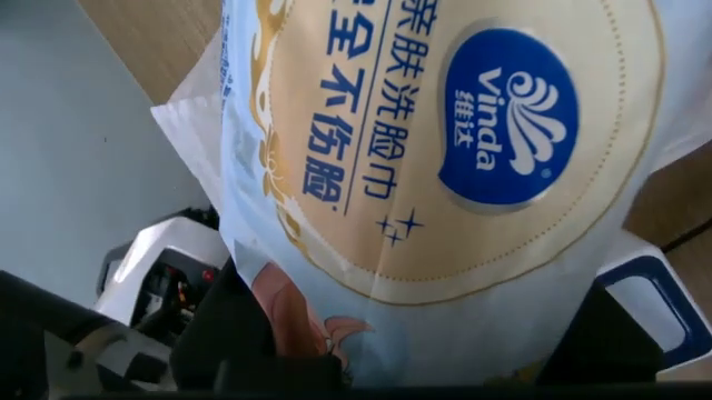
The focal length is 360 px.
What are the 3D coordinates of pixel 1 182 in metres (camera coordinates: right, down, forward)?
(-1.125, -0.050, 1.139)

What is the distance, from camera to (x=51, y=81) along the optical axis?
3.600 ft

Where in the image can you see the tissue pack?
[445, 167]

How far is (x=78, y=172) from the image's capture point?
114.7 cm

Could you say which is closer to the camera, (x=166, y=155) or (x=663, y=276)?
(x=663, y=276)

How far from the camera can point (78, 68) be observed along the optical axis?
108.9 cm

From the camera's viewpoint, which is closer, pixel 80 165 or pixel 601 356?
pixel 601 356

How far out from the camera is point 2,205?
1150mm

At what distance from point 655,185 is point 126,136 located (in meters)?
1.300

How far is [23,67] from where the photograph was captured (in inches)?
42.65

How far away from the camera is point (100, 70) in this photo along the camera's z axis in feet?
3.592

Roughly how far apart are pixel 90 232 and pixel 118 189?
0.179 meters

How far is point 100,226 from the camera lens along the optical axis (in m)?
1.168

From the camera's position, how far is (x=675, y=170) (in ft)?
0.887

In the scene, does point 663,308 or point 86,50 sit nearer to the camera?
point 663,308

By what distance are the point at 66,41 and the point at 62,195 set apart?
0.475m

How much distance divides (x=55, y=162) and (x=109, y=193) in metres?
0.194

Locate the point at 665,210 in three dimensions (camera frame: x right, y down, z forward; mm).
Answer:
(241, 9, 276)
